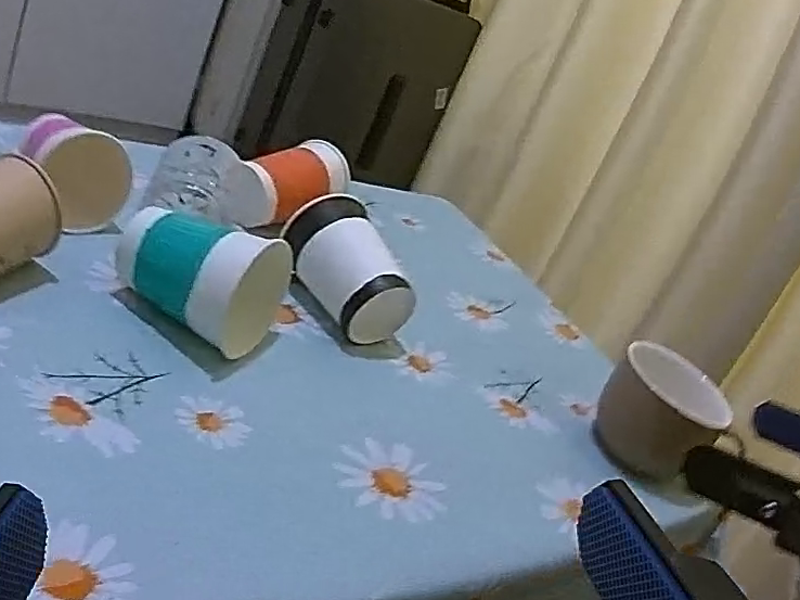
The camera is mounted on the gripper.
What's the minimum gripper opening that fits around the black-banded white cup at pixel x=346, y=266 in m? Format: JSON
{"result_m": 0.062}
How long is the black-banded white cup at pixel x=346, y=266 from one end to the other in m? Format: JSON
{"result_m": 0.110}
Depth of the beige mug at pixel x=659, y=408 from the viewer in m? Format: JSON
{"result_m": 0.415}
